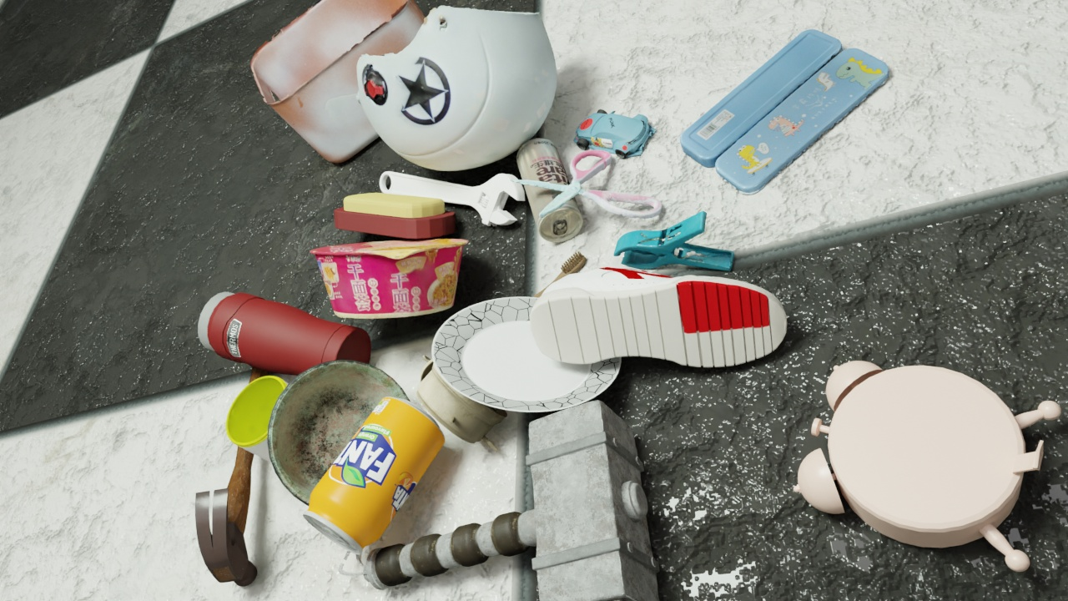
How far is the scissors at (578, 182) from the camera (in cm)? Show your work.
Opposite edges: (518, 181), (661, 207)
Actual span parallel to the image plane ≈ 16.4 cm
Span in pixels = √((661 - 518)² + (207 - 181)²) = 145 px
Focal length ≈ 770 px
Distance = focal length × actual span / span in pixels = 770 × 16.4 / 145 = 87.1 cm
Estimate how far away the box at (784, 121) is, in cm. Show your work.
Opposite edges: (717, 172), (858, 50)
Actual span parallel to the image plane ≈ 20.7 cm
Span in pixels = √((858 - 717)² + (172 - 50)²) = 186 px
Distance = focal length × actual span / span in pixels = 770 × 20.7 / 186 = 85.7 cm
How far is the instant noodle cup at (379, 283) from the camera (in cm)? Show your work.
Opposite edges: (310, 252), (464, 246)
Actual span parallel to the image plane ≈ 17.8 cm
Span in pixels = √((464 - 310)² + (252 - 246)²) = 154 px
Distance = focal length × actual span / span in pixels = 770 × 17.8 / 154 = 89.0 cm
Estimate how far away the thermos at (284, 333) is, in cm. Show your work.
Opposite edges: (199, 316), (369, 361)
Actual span parallel to the image plane ≈ 21.6 cm
Span in pixels = √((369 - 199)² + (361 - 316)²) = 176 px
Distance = focal length × actual span / span in pixels = 770 × 21.6 / 176 = 94.5 cm
